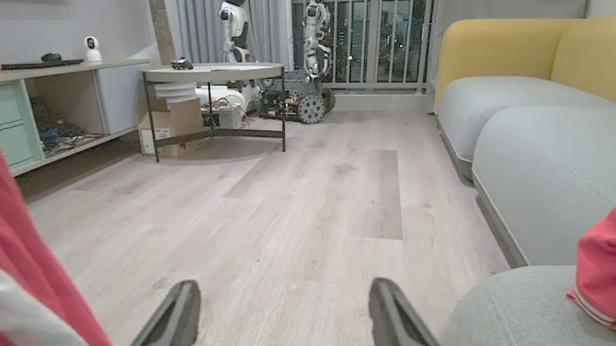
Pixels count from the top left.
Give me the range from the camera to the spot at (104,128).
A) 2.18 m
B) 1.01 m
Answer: A) 2.18 m
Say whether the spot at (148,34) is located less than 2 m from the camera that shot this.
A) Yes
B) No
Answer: B) No
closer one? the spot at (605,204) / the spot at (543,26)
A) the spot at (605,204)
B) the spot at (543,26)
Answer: A) the spot at (605,204)
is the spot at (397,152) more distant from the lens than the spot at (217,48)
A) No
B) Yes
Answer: A) No
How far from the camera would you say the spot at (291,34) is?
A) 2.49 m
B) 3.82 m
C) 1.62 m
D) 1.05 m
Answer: B) 3.82 m
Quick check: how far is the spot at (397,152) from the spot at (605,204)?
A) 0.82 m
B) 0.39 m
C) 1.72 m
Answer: C) 1.72 m
